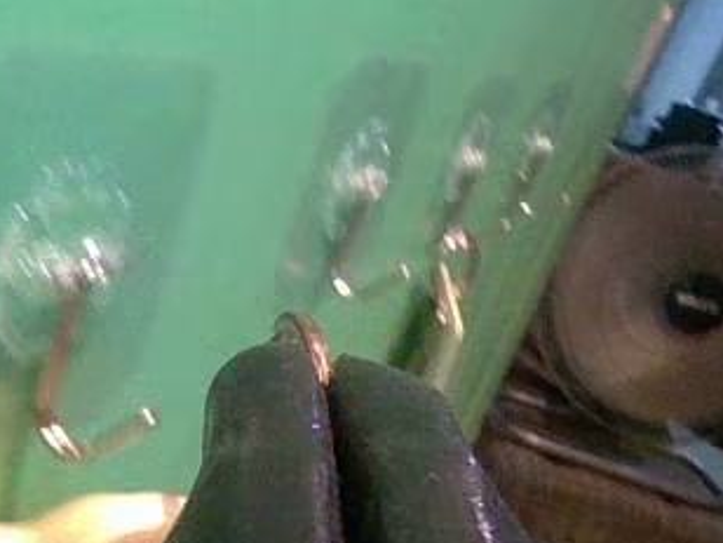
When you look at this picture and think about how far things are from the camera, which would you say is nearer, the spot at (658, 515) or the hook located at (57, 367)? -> The hook located at (57, 367)
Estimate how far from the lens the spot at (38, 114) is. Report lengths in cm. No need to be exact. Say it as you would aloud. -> Ten centimetres
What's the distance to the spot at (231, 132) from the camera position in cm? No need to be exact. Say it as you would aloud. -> Fourteen centimetres
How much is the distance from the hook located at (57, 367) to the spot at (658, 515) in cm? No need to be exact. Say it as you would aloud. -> One hundred twenty centimetres
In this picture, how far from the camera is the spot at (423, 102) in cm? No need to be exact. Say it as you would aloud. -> Twenty-three centimetres
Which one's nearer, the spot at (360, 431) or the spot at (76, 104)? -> The spot at (360, 431)
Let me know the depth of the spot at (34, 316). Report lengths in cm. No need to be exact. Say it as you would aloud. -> Twelve centimetres
